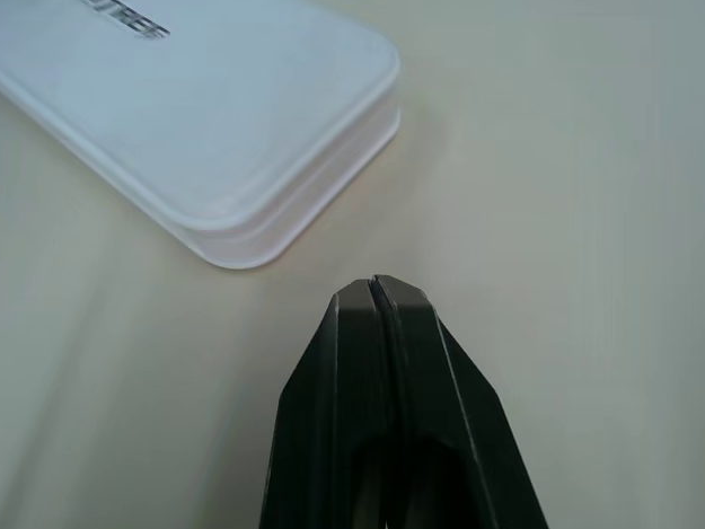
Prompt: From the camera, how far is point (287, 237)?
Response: 146 mm

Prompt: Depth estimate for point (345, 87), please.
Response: 140 mm

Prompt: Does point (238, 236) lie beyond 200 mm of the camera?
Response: no

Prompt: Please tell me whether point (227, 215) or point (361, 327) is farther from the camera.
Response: point (227, 215)

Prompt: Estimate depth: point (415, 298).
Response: 76 mm

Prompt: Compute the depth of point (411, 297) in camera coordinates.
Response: 77 mm

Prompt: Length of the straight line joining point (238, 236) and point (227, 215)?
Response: 8 mm

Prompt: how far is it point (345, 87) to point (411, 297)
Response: 89 mm

